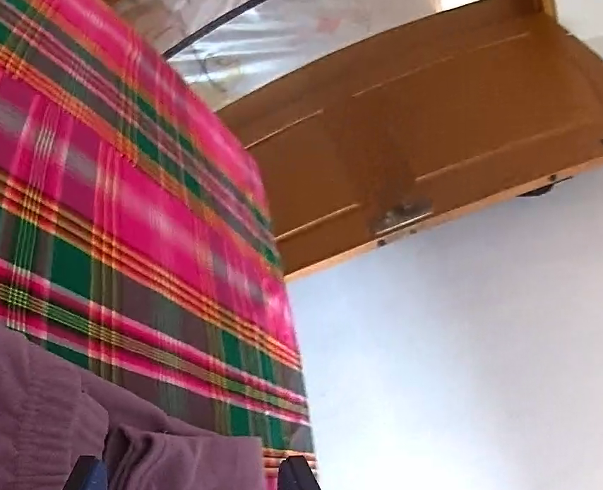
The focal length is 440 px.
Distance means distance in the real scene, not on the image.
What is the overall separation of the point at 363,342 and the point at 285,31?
1305 mm

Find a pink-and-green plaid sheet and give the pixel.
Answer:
(72, 136)

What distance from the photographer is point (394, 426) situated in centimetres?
119.6

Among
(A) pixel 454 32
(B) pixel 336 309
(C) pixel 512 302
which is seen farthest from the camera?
(A) pixel 454 32

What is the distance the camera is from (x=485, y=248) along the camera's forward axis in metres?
1.346

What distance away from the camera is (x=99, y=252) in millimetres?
286

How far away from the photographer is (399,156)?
1.344m

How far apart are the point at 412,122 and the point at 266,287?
3.432ft

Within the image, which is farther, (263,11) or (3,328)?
(263,11)

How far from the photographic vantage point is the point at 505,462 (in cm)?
103.3

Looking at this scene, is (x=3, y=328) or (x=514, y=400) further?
(x=514, y=400)

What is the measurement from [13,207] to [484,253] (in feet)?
4.449

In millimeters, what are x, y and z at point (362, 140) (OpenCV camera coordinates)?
(216, -357, 1448)

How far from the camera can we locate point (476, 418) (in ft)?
3.687

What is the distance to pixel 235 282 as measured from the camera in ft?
1.600

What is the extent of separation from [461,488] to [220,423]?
3.379 feet

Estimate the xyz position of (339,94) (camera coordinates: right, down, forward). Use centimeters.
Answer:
(16.9, -59.0, 164.2)

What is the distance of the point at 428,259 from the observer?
55.14 inches
